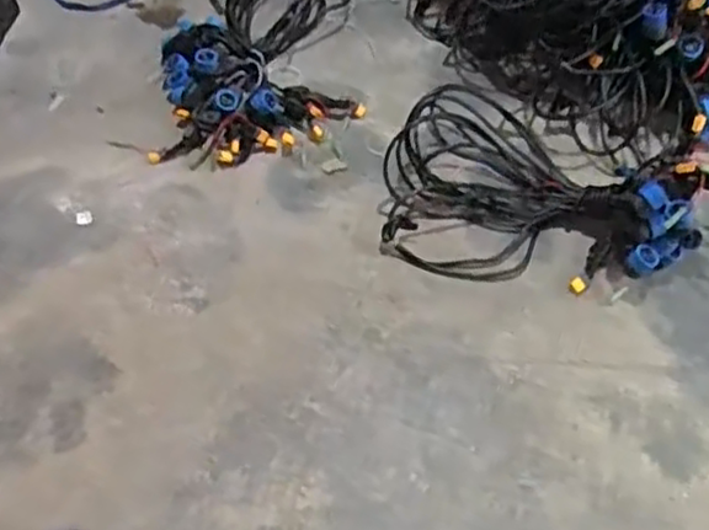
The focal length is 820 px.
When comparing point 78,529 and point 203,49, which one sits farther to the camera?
point 203,49

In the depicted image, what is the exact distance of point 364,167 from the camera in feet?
3.78

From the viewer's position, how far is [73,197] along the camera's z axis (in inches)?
44.52

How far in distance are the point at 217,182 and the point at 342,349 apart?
317mm

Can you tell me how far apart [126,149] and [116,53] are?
0.826 ft

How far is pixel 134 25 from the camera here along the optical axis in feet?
4.50

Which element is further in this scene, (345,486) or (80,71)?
(80,71)

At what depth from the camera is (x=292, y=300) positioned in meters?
1.02

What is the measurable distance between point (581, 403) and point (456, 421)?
146 millimetres

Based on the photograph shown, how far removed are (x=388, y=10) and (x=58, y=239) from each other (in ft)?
2.08

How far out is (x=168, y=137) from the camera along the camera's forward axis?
117.9 cm

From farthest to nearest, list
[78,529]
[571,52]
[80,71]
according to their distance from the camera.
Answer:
[80,71], [571,52], [78,529]

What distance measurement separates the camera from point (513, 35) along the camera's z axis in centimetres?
119.0

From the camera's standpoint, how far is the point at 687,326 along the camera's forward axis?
3.274ft

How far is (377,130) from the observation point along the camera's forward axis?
118.8 centimetres

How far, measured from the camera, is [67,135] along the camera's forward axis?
1202 millimetres

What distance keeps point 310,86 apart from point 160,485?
632 mm

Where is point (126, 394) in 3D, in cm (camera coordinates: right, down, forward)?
(-26.5, 15.0, 95.4)

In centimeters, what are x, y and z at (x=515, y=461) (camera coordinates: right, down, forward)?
(17.7, 21.7, 90.6)

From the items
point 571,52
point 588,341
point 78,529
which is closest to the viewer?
point 78,529

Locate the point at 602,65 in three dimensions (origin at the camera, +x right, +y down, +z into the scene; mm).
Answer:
(343, -276, 1123)

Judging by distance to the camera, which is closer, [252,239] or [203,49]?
[252,239]

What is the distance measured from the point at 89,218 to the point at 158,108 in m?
0.21
